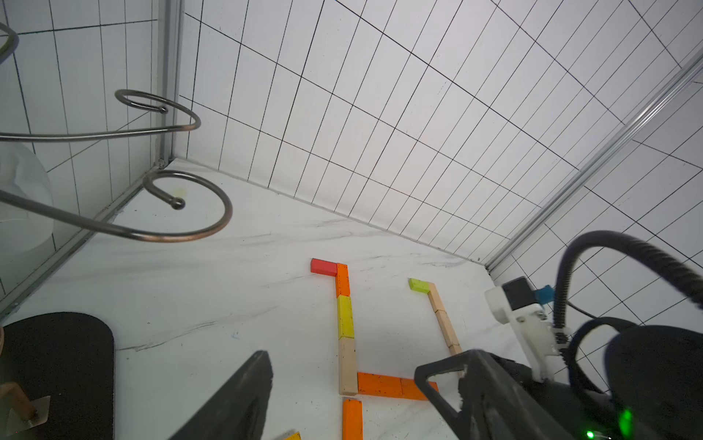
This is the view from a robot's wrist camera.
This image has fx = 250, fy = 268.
what's the forward distance to the plain wooden block near (348,345) from the fingertips along the gripper's pointing direction
1) 0.479 meters
2) 0.133 meters
3) 0.252 meters
4) 0.910 meters
3) 0.252 meters
what's the forward distance to the orange rectangular block near (379,385) from the fingertips along the gripper's pointing direction
1) 0.207 meters
2) 0.322 meters
3) 0.500 meters
1) 0.207 meters
What vertical offset, in the gripper frame, lies between the orange rectangular block near (379,385) and the gripper's approach axis?
1) up 0.356 meters
2) down 0.356 meters
2) down 0.356 meters
quick check: the orange rectangular block near (379,385) left or right of the tool tip
1) right
2) left
1) right
side-to-side offset of the plain wooden block near (348,345) from fingertips
1) right 0.029 meters
2) left 0.029 meters
2) left 0.029 meters
